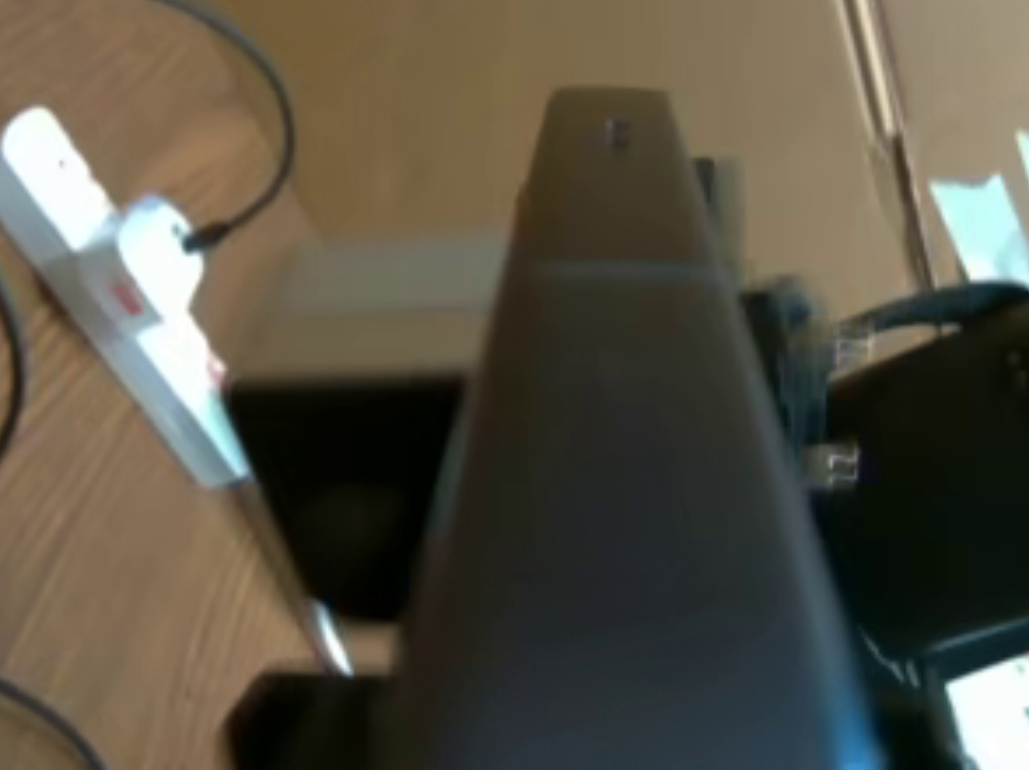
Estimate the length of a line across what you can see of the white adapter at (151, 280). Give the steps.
Physical size ≈ 6.4 cm
Opposite edges: (86, 330), (191, 250)
Size in the image = √((191 − 86)² + (330 − 250)²) = 132 px
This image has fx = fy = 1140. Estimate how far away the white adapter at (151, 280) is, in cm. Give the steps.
Depth = focal length × physical size ÷ size in the image = 1140 × 6.4 ÷ 132 = 55.3 cm
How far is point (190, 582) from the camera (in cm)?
57.5
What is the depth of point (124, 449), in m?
0.557
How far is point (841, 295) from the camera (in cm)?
93.3
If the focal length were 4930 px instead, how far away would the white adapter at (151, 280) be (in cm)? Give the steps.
Depth = focal length × physical size ÷ size in the image = 4930 × 6.4 ÷ 132 = 239.0 cm
